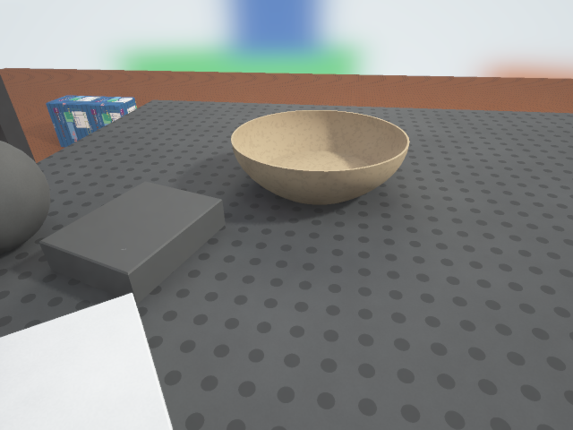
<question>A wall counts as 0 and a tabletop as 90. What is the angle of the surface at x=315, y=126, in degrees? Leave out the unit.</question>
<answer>25</answer>
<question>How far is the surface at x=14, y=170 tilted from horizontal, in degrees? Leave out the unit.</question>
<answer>62</answer>
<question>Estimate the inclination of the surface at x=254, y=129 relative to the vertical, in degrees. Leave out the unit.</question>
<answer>14</answer>
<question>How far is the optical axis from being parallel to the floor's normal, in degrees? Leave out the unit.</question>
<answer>58</answer>
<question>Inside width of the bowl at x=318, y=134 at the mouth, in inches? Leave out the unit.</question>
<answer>5</answer>
